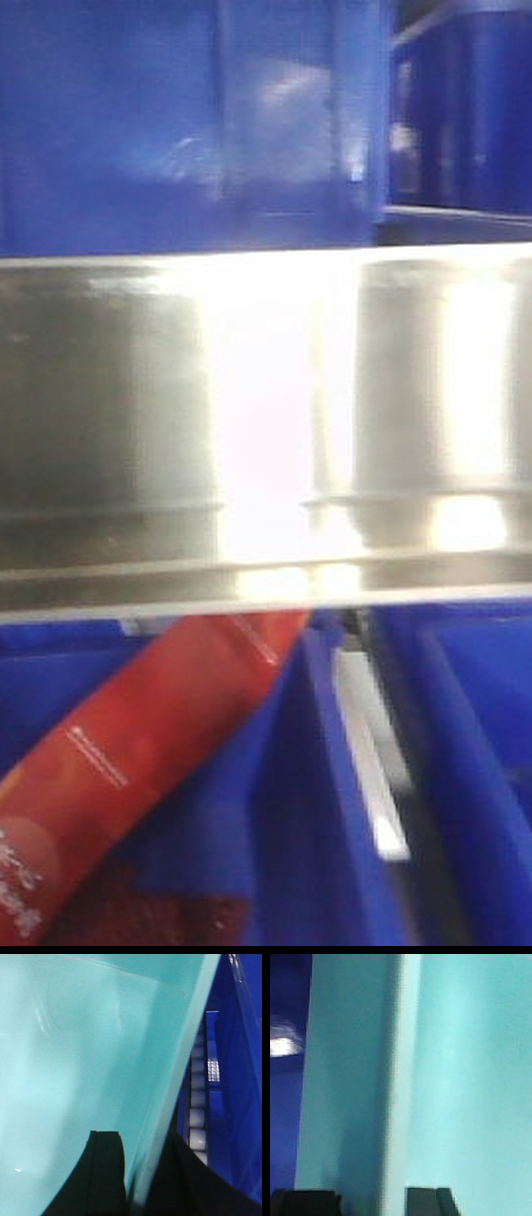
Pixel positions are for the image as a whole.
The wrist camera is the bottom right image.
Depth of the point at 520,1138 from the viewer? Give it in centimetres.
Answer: 21.3
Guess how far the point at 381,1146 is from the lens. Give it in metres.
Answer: 0.105
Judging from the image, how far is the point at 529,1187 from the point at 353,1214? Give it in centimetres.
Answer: 11.4
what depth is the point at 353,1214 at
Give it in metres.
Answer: 0.109
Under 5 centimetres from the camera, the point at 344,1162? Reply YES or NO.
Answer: NO
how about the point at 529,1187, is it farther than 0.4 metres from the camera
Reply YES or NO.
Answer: NO
